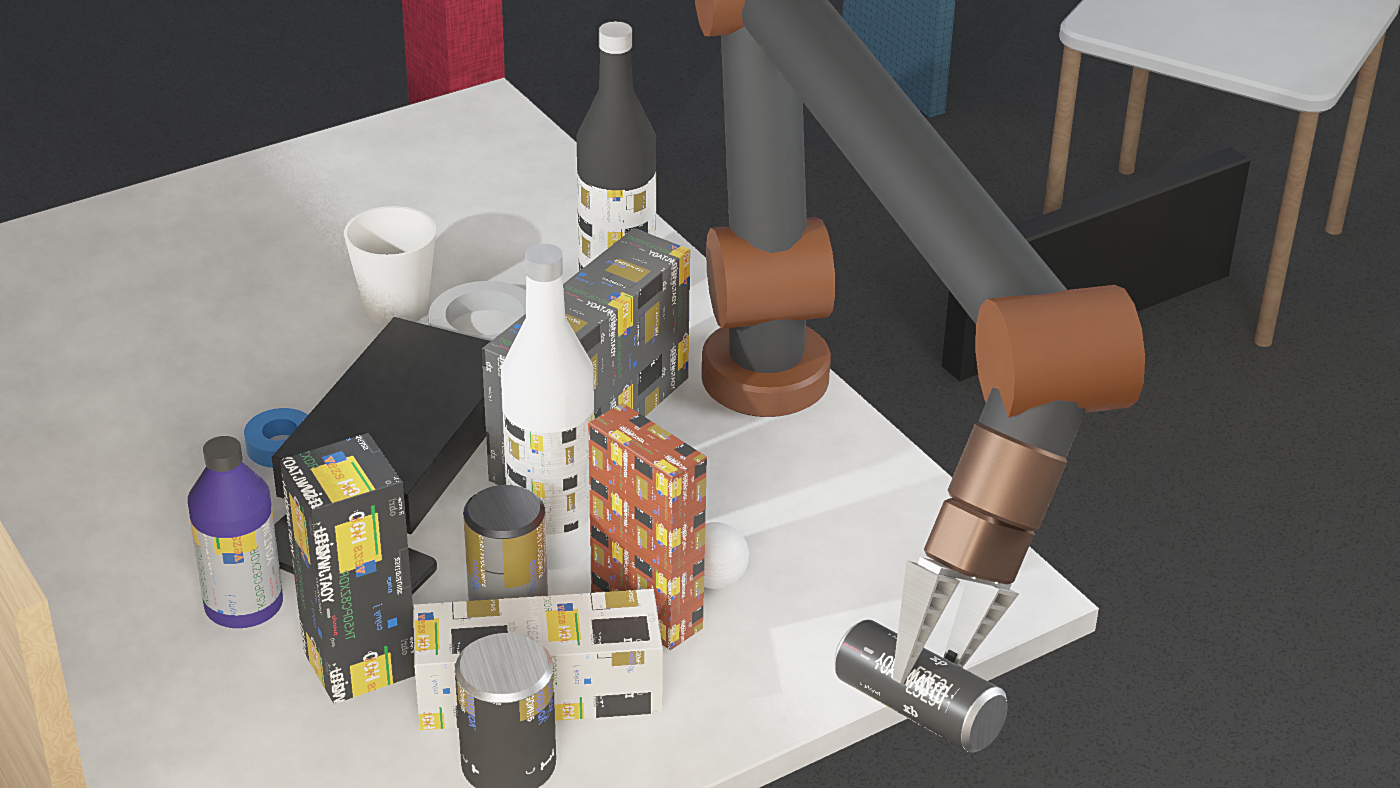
I need to know if the box at x=648, y=517 is closer than 1 m to the camera.
A: No B: Yes
A
I need to know if the bottle at x=550, y=410 is closer than 3 m to the camera.
A: Yes B: No
A
I need to know if the ball at x=723, y=555 is closer than 0.8 m to the camera.
A: No B: Yes
A
I need to know if pixel x=182, y=686 is closer than 3.4 m to the camera.
A: No B: Yes
B
I need to know if pixel x=233, y=423 is closer than 1 m to the camera.
A: Yes B: No
B
I need to know if pixel x=412, y=399 is closer than 5 m to the camera.
A: Yes B: No
A
Depth estimate for pixel x=361, y=251, please.
A: 4.55 m B: 2.20 m
B
Nearer to camera: pixel x=1081, y=521, or pixel x=537, y=686?
A: pixel x=537, y=686 B: pixel x=1081, y=521
A
